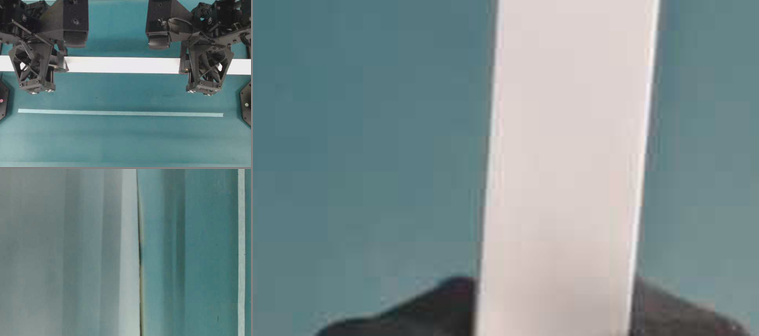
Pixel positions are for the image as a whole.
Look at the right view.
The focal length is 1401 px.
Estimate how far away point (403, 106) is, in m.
0.477
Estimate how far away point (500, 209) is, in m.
0.132
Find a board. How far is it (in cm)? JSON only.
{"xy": [586, 44], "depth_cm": 12.9}
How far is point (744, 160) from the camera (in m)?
0.484
